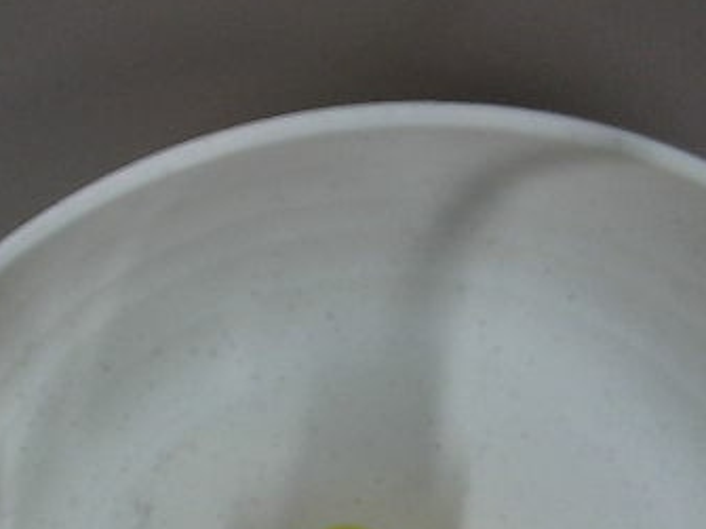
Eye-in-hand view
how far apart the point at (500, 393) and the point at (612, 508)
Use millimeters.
29 millimeters
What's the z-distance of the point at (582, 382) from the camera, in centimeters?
16.3 centimeters
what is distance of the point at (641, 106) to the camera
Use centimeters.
16.1 centimeters
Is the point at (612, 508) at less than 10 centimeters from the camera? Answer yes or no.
no
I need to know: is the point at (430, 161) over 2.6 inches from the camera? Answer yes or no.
yes
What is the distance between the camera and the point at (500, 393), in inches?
6.4 inches
